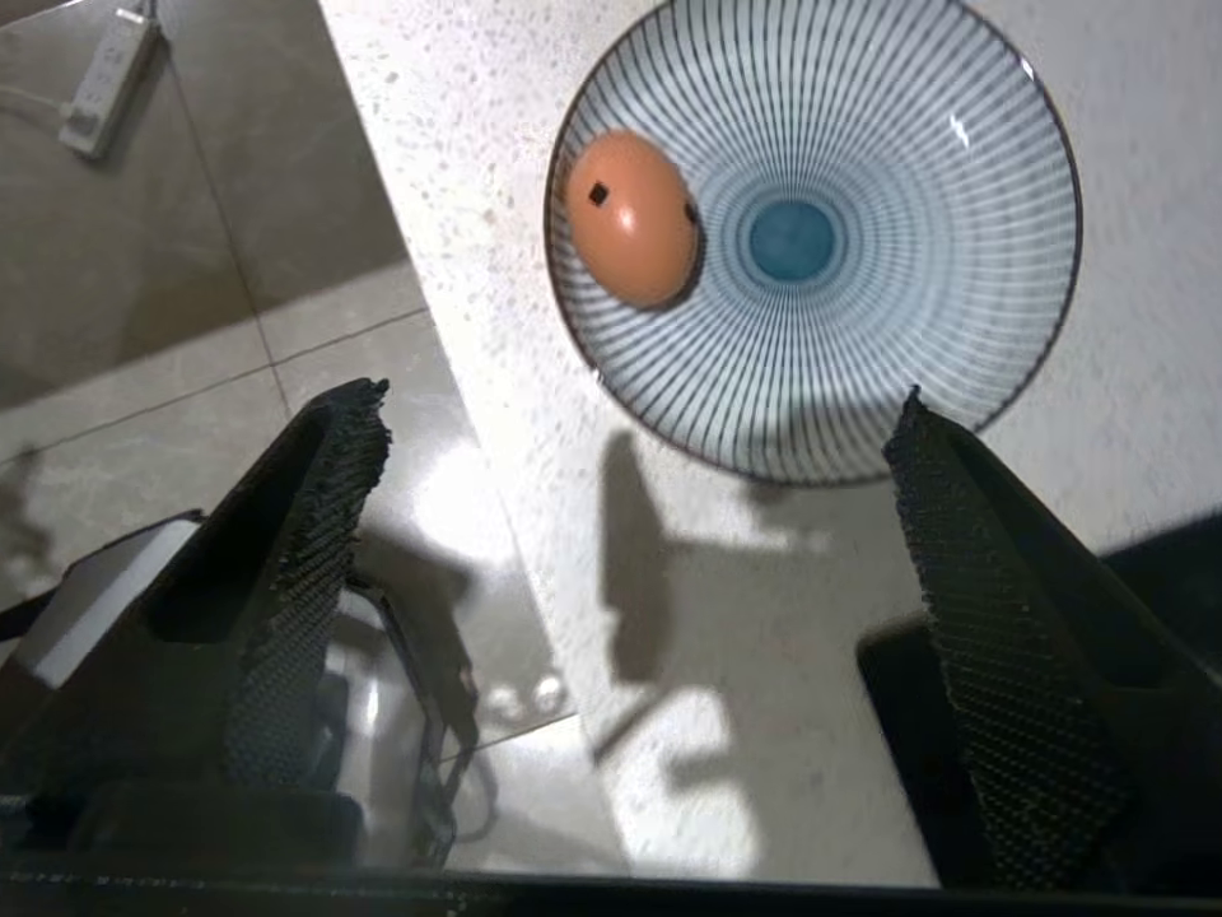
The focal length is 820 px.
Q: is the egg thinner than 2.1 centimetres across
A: Nope.
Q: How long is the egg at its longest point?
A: About 5.9 centimetres.
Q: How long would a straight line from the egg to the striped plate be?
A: About 13.0 centimetres.
